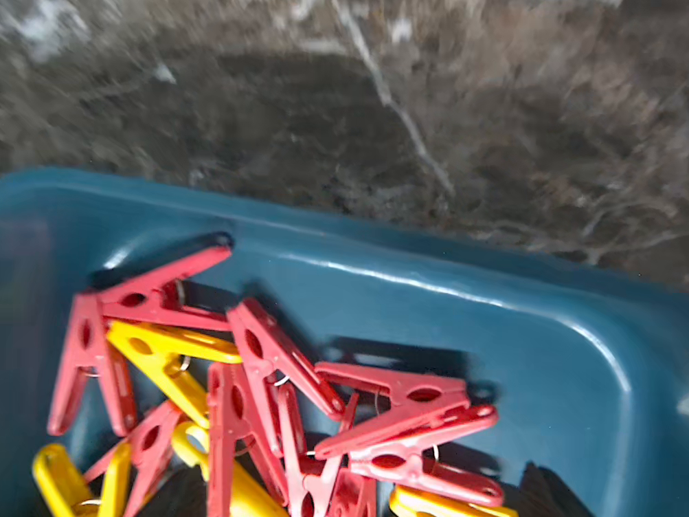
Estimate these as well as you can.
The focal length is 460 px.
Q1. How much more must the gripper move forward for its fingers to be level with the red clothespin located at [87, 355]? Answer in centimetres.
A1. About 8.0 cm, forward only.

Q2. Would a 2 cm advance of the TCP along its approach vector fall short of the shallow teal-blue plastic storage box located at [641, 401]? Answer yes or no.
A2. yes

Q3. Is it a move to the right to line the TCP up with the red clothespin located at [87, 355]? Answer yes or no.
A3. no

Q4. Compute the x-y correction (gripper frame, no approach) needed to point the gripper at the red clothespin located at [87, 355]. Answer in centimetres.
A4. The in-plane displacement from the gripper axis to the red clothespin located at [87, 355] amounts to 10.9 cm left and 3.9 cm down.

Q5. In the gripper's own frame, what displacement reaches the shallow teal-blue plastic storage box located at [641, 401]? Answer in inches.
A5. It's 3.9 in right, 1.4 in down and 2.2 in forward.

